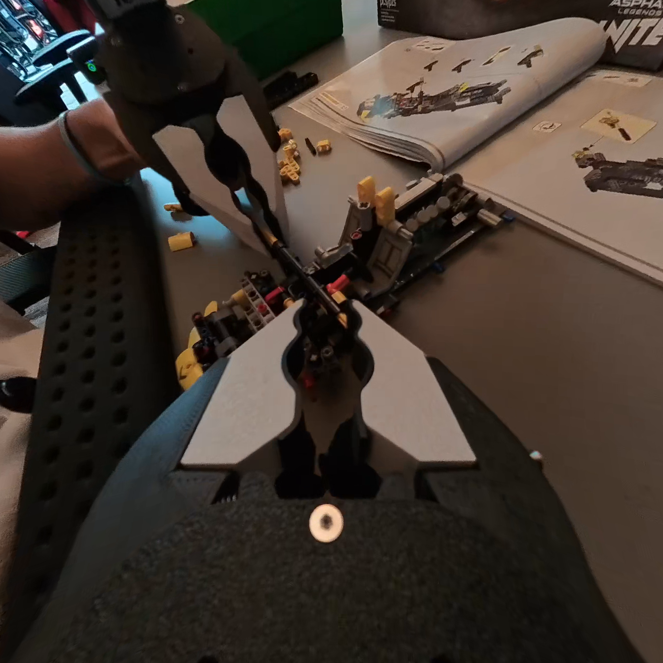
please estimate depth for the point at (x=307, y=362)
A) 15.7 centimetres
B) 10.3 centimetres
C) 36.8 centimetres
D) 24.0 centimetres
A
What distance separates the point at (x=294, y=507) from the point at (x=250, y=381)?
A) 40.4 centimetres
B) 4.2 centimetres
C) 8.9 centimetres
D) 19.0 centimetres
B
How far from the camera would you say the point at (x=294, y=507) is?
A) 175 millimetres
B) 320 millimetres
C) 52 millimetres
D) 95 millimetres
C
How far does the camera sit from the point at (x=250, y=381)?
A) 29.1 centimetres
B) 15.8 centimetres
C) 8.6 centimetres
C
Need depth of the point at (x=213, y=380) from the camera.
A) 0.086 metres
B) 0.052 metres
A
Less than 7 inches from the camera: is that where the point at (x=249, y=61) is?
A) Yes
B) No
B
